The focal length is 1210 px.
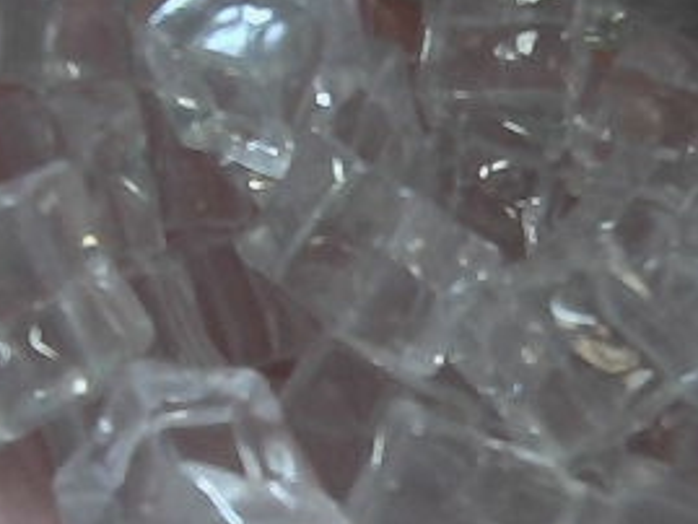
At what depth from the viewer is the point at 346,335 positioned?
16.3cm

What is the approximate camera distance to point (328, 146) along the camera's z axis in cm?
16.6

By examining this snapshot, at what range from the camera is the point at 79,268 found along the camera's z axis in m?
0.133

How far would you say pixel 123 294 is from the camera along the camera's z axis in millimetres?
137

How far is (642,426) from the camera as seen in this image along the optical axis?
16.1cm

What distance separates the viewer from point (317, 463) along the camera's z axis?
5.96 inches

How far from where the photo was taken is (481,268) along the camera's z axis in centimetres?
16.7

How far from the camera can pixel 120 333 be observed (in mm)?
133
